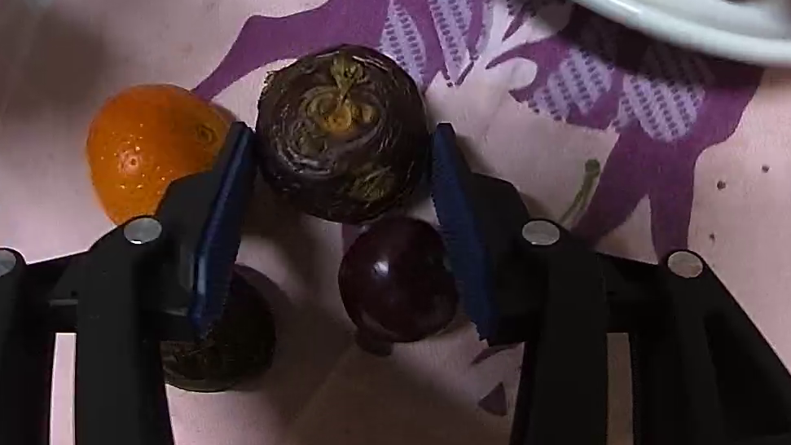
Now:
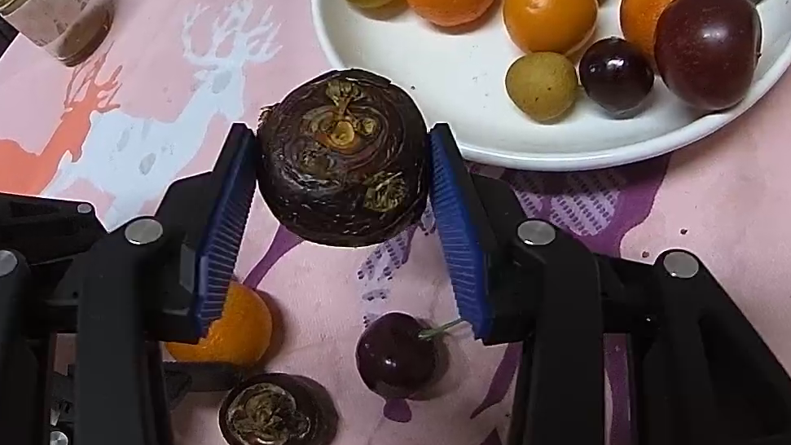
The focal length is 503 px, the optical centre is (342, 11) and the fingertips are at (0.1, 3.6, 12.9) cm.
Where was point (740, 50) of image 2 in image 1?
out of view
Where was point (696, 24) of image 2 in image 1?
out of view
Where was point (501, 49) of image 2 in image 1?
out of view
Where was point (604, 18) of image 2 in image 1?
out of view
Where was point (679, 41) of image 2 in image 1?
out of view
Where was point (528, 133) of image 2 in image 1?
out of view
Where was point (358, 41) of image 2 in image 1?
out of view
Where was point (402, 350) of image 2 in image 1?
[395, 283]
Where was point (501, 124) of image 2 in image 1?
out of view
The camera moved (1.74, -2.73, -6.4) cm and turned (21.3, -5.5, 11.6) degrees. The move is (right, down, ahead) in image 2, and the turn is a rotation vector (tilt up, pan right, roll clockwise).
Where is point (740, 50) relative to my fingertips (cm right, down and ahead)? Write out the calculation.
Same point in image 1: out of view, so can't triangulate
Estimated depth ~ 11.1 cm
Right of the camera ~ 11.5 cm
Down from the camera ~ 1.1 cm
Offset = (right, down, depth) - fingertips = (11.5, 1.1, 11.1) - (0.1, 3.6, 12.9) = (11.4, -2.5, -1.8) cm
Is that point where the fingertips would close? no
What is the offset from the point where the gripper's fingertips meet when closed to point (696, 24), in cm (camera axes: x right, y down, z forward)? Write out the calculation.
Same point in image 1: out of view, so can't triangulate
Estimated depth ~ 12.3 cm
Right of the camera ~ 10.6 cm
Down from the camera ~ 0.4 cm
Offset = (right, down, depth) - fingertips = (10.6, 0.4, 12.3) - (0.1, 3.6, 12.9) = (10.5, -3.2, -0.6) cm
Is that point where the fingertips would close? no
